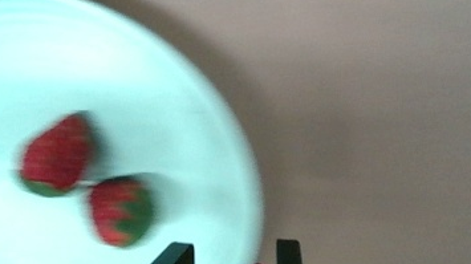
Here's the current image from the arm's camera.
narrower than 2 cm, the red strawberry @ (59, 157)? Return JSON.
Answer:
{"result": false}
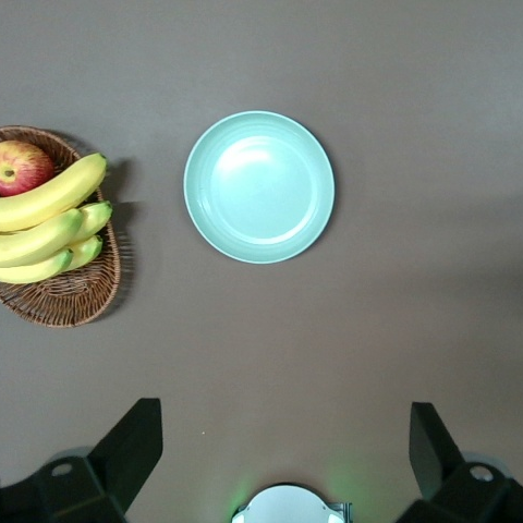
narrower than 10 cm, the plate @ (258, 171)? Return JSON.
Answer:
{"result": false}
